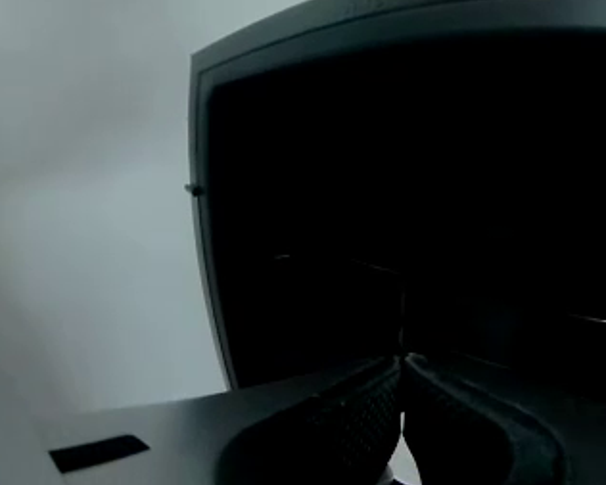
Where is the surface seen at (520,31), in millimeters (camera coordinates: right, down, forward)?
(66, -70, 61)

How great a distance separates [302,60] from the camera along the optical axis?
13.2 centimetres

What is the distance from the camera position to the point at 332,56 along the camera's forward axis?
120mm

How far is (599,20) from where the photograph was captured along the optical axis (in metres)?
0.041

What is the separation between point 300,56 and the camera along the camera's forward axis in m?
0.132

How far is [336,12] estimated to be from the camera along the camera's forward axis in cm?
11.1

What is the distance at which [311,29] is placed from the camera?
0.123m

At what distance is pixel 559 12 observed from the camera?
5.0cm

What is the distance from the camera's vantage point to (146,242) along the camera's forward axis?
44.3 centimetres

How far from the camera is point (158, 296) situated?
0.472 meters
